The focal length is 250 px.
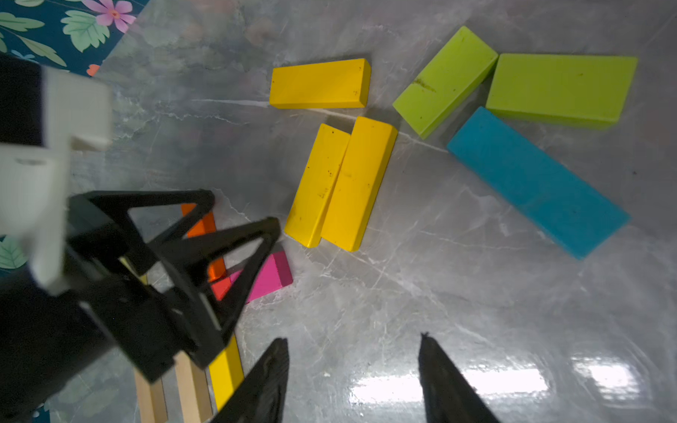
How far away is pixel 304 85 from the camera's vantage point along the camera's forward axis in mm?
207

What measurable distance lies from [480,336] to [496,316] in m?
0.015

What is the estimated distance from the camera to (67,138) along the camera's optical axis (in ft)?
0.318

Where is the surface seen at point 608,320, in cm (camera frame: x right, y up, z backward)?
(14.2, -5.4, -13.0)

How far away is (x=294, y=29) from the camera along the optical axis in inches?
9.09

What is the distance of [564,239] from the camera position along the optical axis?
0.128 meters

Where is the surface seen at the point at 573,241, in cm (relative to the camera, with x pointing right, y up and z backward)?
(12.0, -1.5, -12.6)

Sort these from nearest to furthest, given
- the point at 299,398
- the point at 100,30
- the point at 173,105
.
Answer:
the point at 299,398
the point at 173,105
the point at 100,30

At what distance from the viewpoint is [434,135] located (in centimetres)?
17.2

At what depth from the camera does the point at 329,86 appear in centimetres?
19.6

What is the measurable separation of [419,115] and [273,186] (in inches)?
5.59

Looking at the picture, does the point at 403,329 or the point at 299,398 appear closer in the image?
the point at 403,329

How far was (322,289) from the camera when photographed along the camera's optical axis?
21.2 cm

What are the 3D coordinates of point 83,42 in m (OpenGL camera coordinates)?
(-0.397, 0.246, -0.399)

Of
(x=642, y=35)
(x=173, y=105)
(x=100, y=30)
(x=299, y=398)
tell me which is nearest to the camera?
(x=642, y=35)

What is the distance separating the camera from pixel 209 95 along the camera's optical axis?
11.28 inches

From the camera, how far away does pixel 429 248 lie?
173 mm

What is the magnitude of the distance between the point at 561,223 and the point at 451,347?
3.76 inches

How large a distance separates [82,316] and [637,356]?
0.276 meters

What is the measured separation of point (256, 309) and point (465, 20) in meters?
0.276

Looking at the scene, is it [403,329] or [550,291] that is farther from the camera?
[403,329]

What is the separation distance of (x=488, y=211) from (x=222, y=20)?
0.320m

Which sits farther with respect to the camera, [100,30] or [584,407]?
[100,30]
